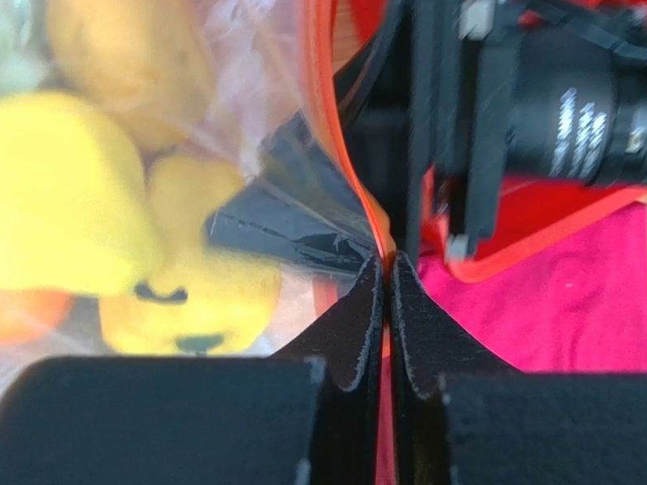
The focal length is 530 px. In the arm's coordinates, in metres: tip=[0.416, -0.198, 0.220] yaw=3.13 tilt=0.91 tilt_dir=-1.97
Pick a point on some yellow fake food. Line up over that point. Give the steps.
Yellow fake food: at (26, 216)
Going straight down, the gripper lands at: (351, 249)
Error right in the picture ≈ -0.103 m
Error up in the picture ≈ 0.006 m
Picture right, in the arm's axes = (cos(yaw), sin(yaw)) = (cos(3.13), sin(3.13)) = (-1.000, 0.012)
Picture up, in the arm's axes = (-sin(yaw), cos(yaw)) = (-0.012, -1.000)
Move = error right × picture right + error up × picture up = -0.103 × (-1.000, 0.012) + 0.006 × (-0.012, -1.000) = (0.103, -0.007) m
Goal = tip + move = (0.416, -0.198) + (0.103, -0.007) = (0.519, -0.205) m
Length of the move = √(0.103² + (-0.007)²) = 0.103 m
Lined up before the move (within 0.02 m)? 0.103 ≥ 0.02, so no
